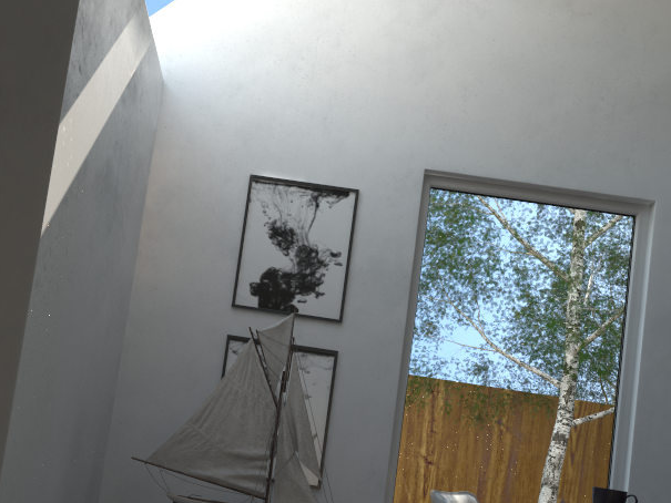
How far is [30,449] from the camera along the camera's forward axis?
248 cm

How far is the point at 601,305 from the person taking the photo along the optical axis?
14.3ft

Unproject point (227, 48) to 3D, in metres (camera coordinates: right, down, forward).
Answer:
(-0.47, -0.89, 4.31)

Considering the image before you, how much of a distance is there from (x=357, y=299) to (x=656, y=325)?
124 cm

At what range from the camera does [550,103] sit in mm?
4396

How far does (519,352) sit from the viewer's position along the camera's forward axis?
4.28 m

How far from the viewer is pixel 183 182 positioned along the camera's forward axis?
4.18m

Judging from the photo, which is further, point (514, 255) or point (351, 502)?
point (514, 255)

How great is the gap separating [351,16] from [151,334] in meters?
1.66

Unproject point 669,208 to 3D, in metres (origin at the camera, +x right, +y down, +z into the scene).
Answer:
(1.40, -0.17, 4.36)

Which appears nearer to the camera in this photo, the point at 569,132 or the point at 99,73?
the point at 99,73

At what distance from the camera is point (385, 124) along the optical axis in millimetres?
4312

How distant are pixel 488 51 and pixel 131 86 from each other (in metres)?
1.73

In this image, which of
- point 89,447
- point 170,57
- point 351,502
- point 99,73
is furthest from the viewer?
point 170,57

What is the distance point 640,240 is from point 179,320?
79.2 inches

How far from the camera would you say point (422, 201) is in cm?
432

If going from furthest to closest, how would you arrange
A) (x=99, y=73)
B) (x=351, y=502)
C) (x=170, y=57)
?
1. (x=170, y=57)
2. (x=351, y=502)
3. (x=99, y=73)

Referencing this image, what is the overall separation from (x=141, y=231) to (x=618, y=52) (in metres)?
2.21

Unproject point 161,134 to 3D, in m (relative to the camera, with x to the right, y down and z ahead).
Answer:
(-0.76, -0.51, 4.21)

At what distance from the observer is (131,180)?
368 cm

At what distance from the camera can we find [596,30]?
4.47 m

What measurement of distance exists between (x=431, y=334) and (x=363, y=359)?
343 mm

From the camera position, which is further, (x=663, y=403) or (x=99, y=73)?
(x=663, y=403)
